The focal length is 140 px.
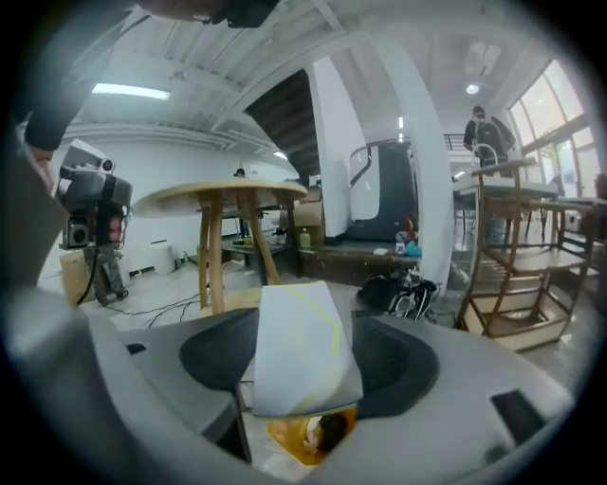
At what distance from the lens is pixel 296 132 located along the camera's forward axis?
2.266 m

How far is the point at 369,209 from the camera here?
52.75 inches

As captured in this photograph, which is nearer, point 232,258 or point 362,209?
point 362,209

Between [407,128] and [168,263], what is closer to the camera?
[407,128]

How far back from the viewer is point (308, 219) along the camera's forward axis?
1479 mm

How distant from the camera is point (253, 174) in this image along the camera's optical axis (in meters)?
3.637

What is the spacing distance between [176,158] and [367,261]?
3623 mm

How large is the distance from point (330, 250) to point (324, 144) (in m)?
1.065

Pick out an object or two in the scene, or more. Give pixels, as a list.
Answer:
- white packet (298, 365)

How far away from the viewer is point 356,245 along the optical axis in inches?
53.11

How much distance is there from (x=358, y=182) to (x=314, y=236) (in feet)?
2.423

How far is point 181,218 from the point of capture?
2.308m

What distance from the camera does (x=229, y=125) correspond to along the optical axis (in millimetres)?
2249

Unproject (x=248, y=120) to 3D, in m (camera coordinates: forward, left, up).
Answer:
(2.134, 0.970, 2.258)

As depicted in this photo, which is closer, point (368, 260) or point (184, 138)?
point (368, 260)

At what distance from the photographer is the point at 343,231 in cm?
161.8

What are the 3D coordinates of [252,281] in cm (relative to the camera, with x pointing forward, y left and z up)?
(146.5, 51.5, -42.6)

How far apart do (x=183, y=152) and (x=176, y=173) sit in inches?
19.79
